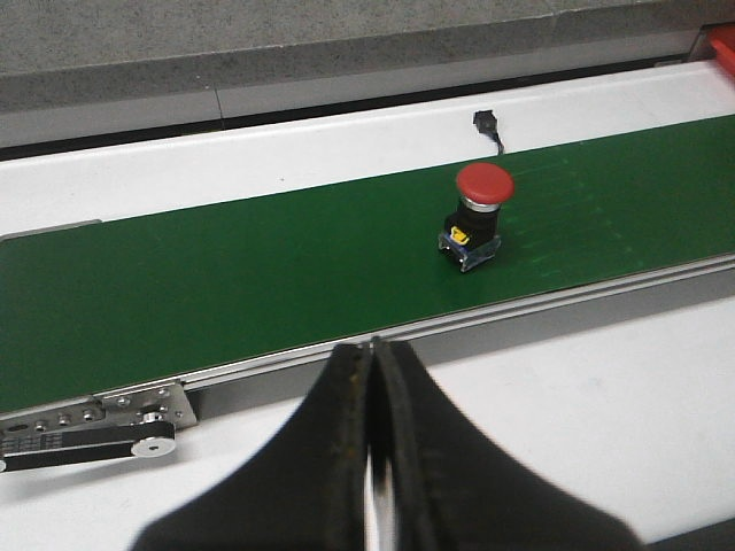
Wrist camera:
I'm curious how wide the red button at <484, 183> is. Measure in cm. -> roughly 3.6 cm
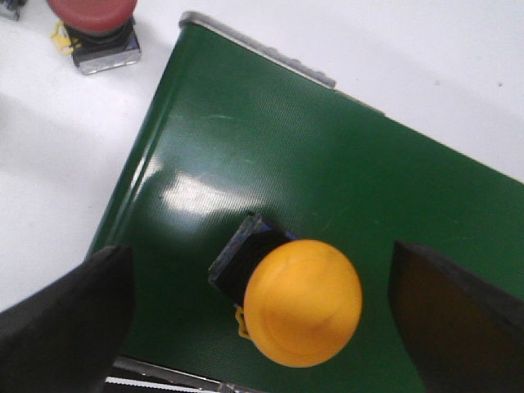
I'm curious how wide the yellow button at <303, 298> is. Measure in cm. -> roughly 3.9 cm
